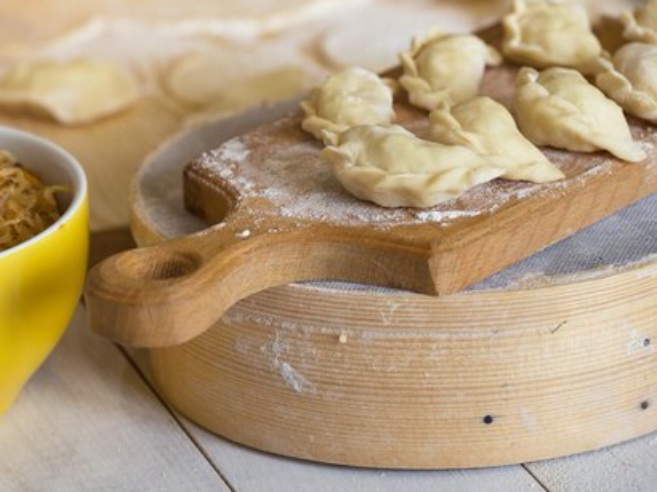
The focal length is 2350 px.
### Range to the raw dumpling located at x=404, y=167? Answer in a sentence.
The raw dumpling located at x=404, y=167 has a depth from the camera of 836mm.

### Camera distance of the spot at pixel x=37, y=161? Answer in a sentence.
The depth of the spot at pixel x=37, y=161 is 916mm.

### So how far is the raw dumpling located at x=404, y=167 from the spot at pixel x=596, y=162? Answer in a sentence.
The distance from the raw dumpling located at x=404, y=167 to the spot at pixel x=596, y=162 is 74mm.

